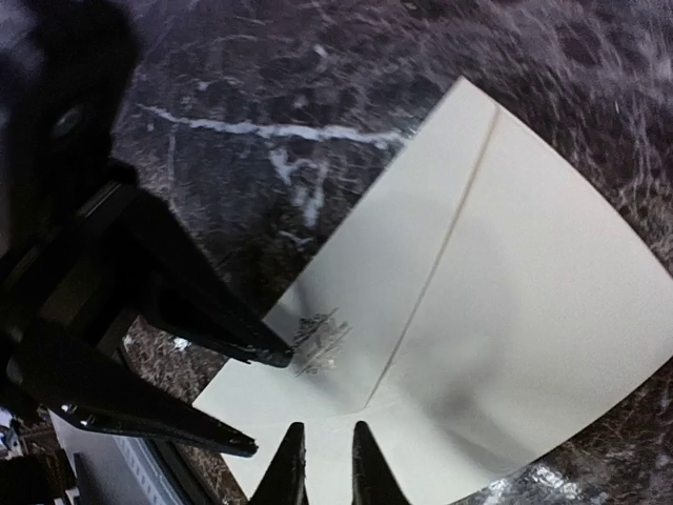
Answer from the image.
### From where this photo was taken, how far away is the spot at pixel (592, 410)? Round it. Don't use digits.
eight centimetres

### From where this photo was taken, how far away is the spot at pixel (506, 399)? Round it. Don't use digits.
ten centimetres

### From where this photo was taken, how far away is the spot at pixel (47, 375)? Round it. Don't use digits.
seven centimetres

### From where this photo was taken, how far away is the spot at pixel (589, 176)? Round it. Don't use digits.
nine centimetres

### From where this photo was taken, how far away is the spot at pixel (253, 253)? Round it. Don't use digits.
seventeen centimetres

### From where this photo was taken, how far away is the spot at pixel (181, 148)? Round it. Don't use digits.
twenty-one centimetres

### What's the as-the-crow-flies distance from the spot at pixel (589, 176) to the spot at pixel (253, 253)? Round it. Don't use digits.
fourteen centimetres

